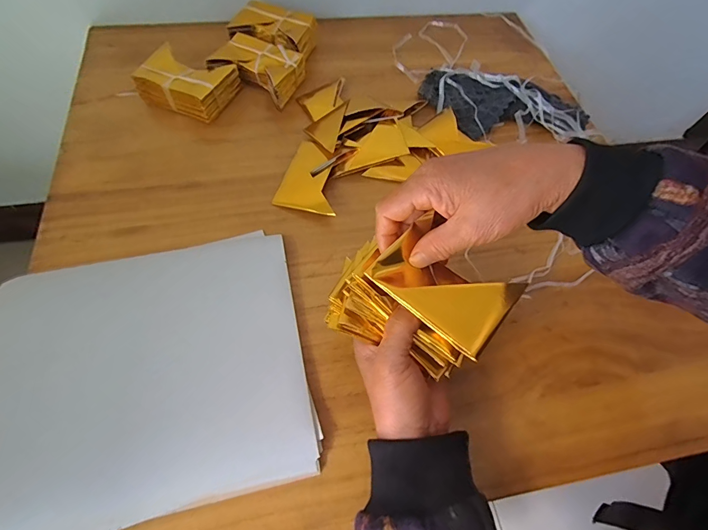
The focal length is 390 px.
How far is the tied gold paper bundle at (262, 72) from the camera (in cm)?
50.5
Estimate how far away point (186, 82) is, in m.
0.46
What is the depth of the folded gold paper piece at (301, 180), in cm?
43.8
